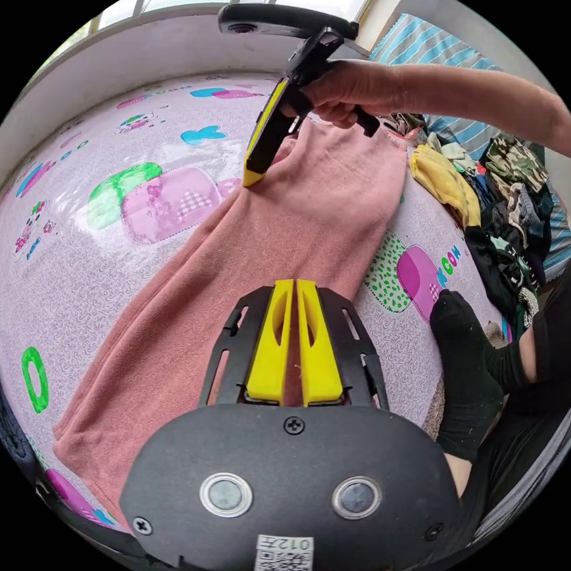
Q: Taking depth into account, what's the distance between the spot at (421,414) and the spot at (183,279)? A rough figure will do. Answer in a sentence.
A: A straight line from the spot at (421,414) to the spot at (183,279) would be 335 millimeters long.
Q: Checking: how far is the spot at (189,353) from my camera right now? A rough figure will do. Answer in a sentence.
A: The estimated depth of the spot at (189,353) from the camera is 152 millimeters.
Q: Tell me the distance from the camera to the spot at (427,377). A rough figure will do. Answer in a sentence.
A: The spot at (427,377) is at a depth of 193 millimeters.
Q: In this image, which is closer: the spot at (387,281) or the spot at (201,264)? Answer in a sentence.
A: Of the two, the spot at (387,281) and the spot at (201,264), the one nearest the camera is the spot at (201,264).
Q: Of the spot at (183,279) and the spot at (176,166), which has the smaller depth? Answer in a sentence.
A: Out of the spot at (183,279) and the spot at (176,166), closest to the camera is the spot at (183,279).
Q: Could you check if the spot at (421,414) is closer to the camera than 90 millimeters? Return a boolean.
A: False
